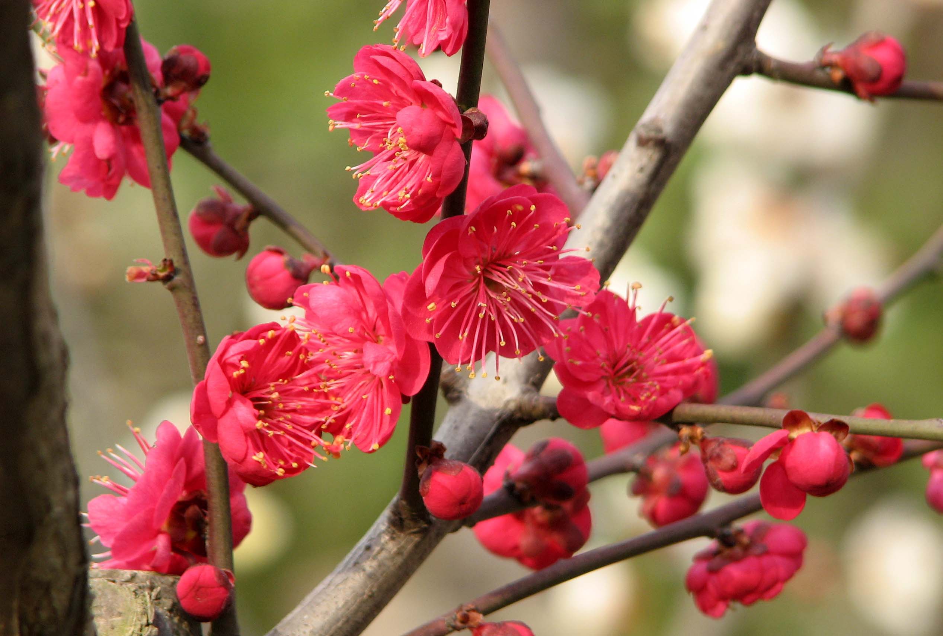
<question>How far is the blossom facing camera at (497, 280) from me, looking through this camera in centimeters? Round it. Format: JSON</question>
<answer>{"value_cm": 18}</answer>
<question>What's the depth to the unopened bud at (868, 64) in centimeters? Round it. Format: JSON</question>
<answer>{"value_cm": 22}</answer>
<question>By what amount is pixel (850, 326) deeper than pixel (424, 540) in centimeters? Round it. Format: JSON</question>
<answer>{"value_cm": 9}</answer>
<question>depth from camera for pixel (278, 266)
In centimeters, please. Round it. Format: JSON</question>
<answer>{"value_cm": 20}</answer>
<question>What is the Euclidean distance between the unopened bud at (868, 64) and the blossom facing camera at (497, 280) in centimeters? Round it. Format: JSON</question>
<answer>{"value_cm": 8}</answer>
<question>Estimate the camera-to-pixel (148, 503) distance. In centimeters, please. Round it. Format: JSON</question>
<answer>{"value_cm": 18}</answer>
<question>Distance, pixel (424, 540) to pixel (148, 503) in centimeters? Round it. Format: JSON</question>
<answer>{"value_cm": 4}</answer>
